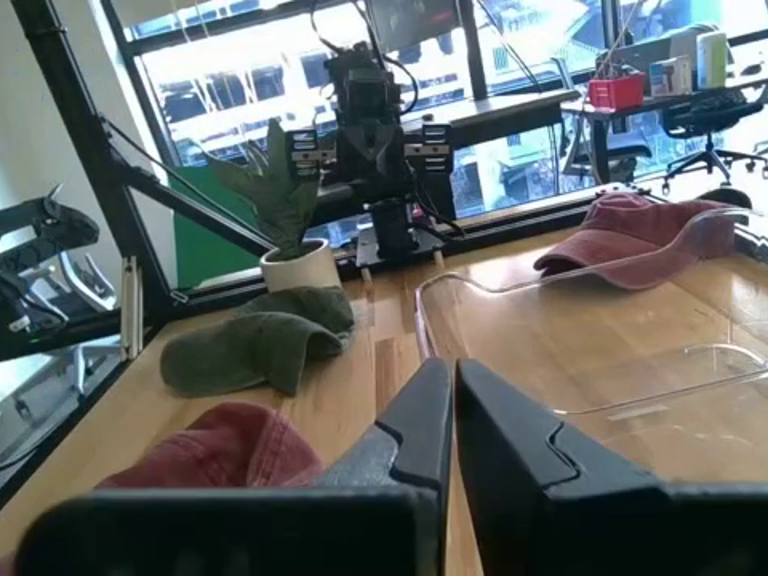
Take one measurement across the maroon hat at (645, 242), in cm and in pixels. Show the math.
True span ≈ 17.7 cm
Endpoints: (571, 236), (732, 250)
Span in pixels = √((732 − 571)² + (250 − 236)²) = 162 px
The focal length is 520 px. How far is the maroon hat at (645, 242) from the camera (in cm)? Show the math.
Distance from the camera = focal length × true span ÷ span in pixels = 520 × 17.7 ÷ 162 = 56.8 cm
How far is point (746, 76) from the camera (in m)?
2.535
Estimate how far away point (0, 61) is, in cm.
295.1
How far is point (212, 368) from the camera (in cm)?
54.1
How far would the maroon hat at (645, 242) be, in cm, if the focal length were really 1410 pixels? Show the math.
Distance from the camera = focal length × true span ÷ span in pixels = 1410 × 17.7 ÷ 162 = 154.1 cm
